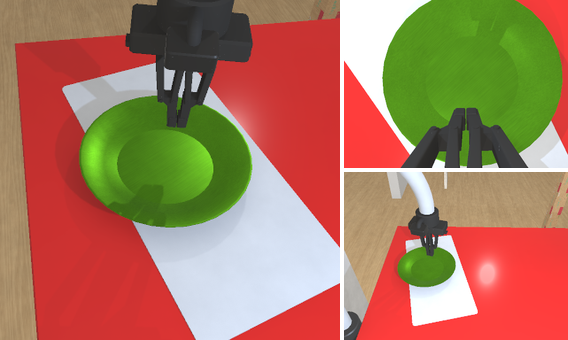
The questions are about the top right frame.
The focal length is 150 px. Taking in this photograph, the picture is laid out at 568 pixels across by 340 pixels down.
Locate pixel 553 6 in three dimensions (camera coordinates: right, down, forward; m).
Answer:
(0.128, -0.102, 0.185)

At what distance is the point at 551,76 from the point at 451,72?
128 mm

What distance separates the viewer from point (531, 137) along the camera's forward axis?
19.8 centimetres

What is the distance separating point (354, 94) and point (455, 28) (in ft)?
0.563

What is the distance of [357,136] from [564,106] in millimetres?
312

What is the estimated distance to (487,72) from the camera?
203mm

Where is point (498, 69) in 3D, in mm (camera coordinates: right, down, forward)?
(59, -20, 201)

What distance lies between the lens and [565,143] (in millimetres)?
224

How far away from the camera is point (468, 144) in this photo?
21.7 centimetres

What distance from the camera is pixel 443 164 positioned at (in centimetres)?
24.2

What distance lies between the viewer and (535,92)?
0.644 feet

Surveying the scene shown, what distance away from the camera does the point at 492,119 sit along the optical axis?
0.217 metres

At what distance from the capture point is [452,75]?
0.680ft

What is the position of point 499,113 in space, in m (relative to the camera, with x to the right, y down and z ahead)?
(0.064, 0.043, 0.215)

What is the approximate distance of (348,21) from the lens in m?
0.205
